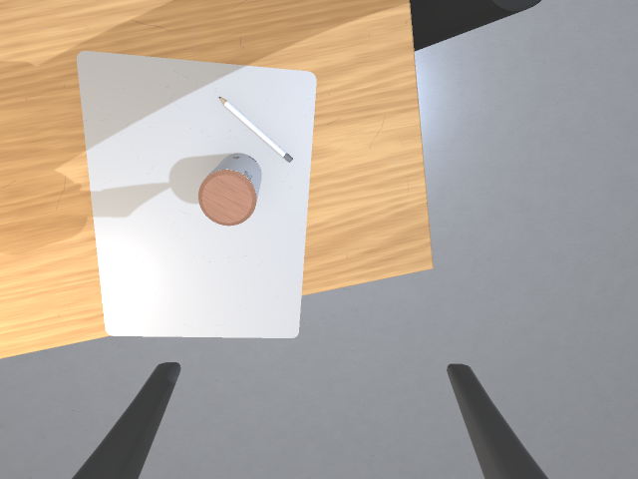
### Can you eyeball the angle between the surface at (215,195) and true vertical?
approximately 90 degrees

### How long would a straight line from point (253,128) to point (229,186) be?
approximately 135 millimeters

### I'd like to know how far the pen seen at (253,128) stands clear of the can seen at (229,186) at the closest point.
approximately 25 millimeters

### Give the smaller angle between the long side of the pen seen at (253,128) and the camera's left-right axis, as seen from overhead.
approximately 42 degrees

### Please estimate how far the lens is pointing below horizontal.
approximately 70 degrees

